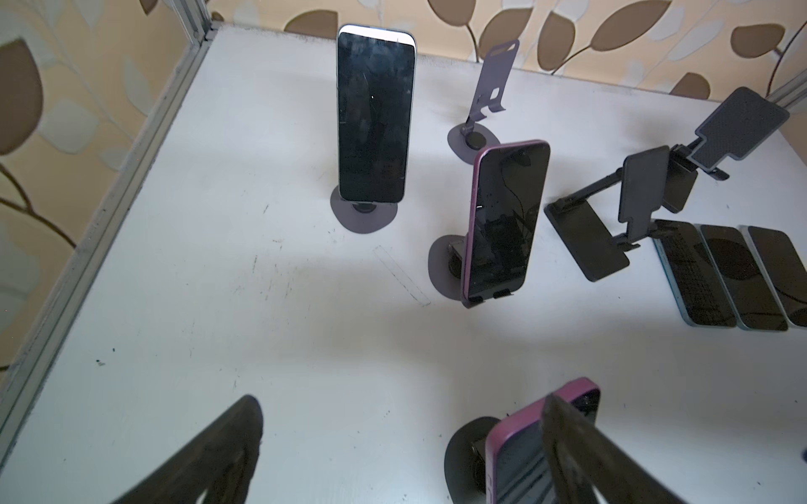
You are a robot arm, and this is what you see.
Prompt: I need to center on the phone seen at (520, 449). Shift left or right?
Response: Right, I think.

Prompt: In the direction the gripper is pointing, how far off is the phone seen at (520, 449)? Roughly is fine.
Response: 2 cm from the fingertips.

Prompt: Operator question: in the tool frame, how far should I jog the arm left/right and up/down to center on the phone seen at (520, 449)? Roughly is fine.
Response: You'd move 6 cm to the right and 6 cm down.

